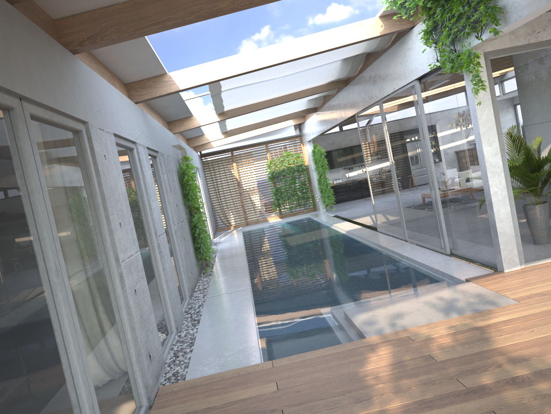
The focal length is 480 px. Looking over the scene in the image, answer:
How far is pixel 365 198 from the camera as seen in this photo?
797 inches

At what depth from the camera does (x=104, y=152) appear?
4.34 meters

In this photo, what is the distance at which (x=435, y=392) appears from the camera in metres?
3.40

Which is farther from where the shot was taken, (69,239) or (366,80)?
(366,80)

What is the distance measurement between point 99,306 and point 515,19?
15.0 ft

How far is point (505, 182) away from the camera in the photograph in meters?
5.81

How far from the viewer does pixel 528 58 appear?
19.1 ft

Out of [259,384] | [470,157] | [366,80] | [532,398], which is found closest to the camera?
[532,398]

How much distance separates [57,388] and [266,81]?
7485 millimetres

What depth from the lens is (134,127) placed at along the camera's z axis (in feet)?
19.9

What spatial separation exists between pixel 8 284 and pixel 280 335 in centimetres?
366

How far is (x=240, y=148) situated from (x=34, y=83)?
52.6 feet

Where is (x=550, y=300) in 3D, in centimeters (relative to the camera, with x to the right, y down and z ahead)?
(266, 91, 465)

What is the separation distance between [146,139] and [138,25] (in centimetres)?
283

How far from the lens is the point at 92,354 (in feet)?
10.6

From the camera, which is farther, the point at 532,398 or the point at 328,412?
the point at 328,412

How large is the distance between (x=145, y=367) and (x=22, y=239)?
2062 millimetres

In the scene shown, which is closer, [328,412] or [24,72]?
[24,72]

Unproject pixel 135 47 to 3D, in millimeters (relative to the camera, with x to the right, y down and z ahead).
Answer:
(-1530, -1744, 5261)

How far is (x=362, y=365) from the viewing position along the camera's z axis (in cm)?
407

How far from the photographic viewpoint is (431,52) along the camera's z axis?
655 cm

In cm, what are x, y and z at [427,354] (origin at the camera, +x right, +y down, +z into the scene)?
(128, 124, 403)

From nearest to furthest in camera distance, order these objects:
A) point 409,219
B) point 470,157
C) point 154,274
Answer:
point 154,274 < point 470,157 < point 409,219
